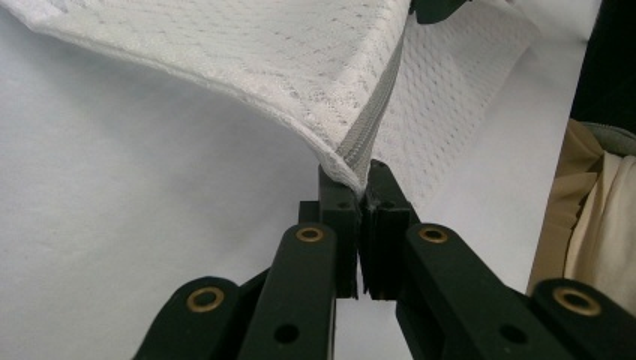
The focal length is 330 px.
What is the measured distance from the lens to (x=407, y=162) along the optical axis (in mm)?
161

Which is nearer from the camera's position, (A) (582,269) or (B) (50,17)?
(B) (50,17)

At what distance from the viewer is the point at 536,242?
182 mm

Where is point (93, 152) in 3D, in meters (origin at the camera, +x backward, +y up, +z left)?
(-0.106, 0.009, 0.073)

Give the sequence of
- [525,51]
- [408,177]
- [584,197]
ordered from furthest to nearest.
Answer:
[525,51], [584,197], [408,177]

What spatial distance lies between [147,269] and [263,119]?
0.07 m

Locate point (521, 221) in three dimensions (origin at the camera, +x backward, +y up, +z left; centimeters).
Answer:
(-18.2, -2.4, -11.6)

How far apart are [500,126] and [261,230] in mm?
166

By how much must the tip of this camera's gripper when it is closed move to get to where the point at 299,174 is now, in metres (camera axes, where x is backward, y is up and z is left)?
(-0.013, 0.008, 0.017)

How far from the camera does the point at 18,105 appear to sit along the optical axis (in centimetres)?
10.2

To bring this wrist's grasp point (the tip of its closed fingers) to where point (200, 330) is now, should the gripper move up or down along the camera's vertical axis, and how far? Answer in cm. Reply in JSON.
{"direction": "down", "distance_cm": 1.7}

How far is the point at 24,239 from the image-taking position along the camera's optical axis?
0.09 m

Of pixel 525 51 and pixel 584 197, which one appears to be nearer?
pixel 584 197

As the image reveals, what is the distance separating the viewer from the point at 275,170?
0.13 meters

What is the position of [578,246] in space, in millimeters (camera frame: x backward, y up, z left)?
(-192, -40, -156)

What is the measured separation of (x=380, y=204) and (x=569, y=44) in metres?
0.31

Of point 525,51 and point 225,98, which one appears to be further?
point 525,51

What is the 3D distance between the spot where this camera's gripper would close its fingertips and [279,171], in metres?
0.03

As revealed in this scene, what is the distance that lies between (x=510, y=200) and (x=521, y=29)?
0.511ft

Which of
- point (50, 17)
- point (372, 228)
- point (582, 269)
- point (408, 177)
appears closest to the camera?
point (372, 228)

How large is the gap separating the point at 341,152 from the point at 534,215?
0.16 metres

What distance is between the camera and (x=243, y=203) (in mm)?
121

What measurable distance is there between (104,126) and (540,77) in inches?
11.06

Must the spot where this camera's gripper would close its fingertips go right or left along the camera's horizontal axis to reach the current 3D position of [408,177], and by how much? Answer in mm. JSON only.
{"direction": "right", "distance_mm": 34}

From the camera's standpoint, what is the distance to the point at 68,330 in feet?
0.30

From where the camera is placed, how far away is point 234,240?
11.6 centimetres

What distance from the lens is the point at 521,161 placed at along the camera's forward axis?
0.20 metres
